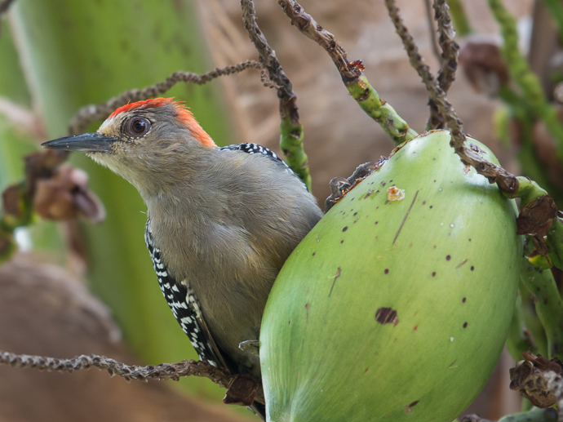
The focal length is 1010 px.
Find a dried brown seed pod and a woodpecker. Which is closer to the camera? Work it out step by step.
Dried brown seed pod: at (67, 197), depth ≈ 42.8 cm
Woodpecker: at (208, 225), depth ≈ 37.6 cm
Comparison: 37.6 < 42.8
Closer to the camera: woodpecker
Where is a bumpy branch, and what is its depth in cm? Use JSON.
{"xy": [73, 366], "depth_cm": 29.8}
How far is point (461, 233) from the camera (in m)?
0.272
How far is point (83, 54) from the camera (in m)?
0.562
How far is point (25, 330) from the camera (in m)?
0.635
